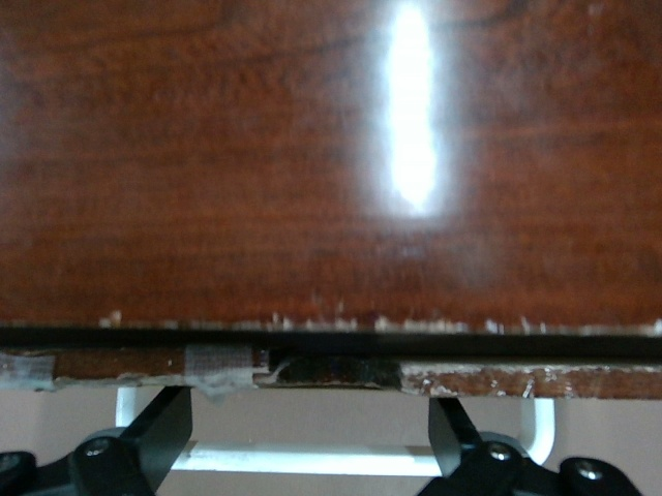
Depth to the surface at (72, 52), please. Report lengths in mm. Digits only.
122
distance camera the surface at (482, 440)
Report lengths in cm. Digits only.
11.8
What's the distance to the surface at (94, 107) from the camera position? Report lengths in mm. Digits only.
118
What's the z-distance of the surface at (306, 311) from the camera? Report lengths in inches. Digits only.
4.1
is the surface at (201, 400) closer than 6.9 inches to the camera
no
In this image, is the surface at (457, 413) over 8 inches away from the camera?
no
